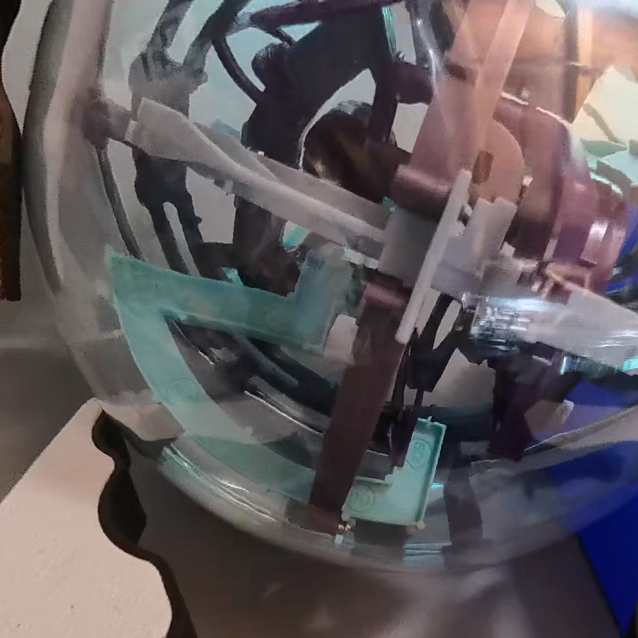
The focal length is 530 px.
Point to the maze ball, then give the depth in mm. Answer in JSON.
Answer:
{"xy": [421, 172], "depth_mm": 68}

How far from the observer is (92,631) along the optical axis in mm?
67

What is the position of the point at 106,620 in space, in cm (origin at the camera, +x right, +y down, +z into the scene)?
(-2.7, 4.0, 6.9)

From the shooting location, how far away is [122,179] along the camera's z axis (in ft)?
0.28

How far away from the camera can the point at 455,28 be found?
0.231ft

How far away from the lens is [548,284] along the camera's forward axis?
69 mm

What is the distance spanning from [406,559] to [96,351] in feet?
0.21

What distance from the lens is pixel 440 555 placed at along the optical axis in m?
0.09

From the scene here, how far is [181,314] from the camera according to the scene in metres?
0.08

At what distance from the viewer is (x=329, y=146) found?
0.07 meters

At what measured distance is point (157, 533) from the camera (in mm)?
158

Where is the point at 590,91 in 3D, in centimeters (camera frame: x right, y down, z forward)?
(3.5, -2.8, 6.9)
